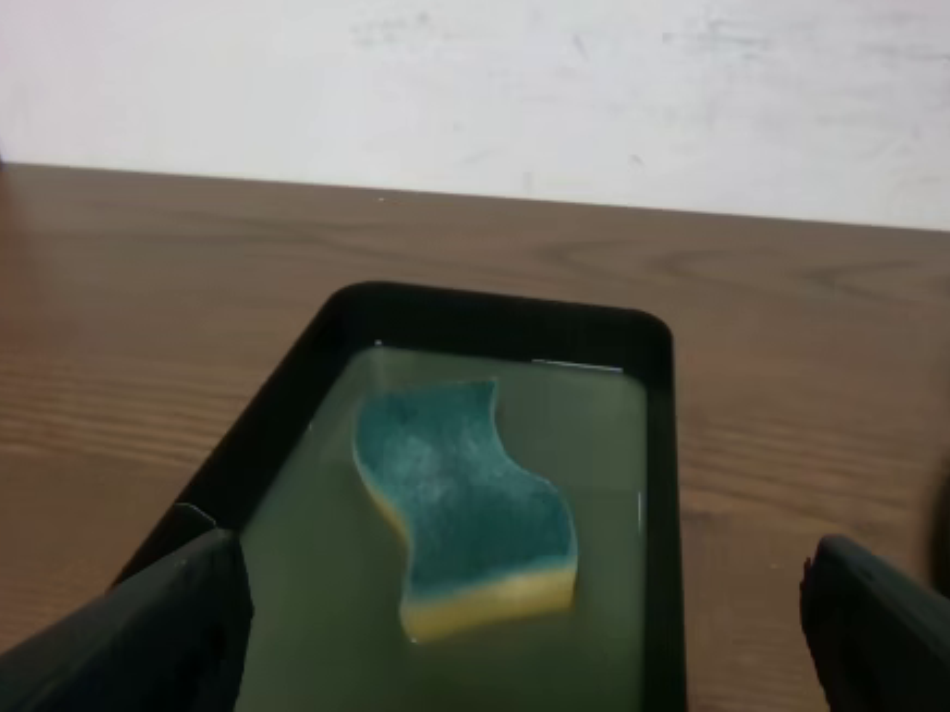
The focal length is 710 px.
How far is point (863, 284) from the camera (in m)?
0.504
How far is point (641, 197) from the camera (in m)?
0.587
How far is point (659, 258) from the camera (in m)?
0.523
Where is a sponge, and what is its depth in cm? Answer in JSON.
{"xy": [476, 514], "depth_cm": 27.4}
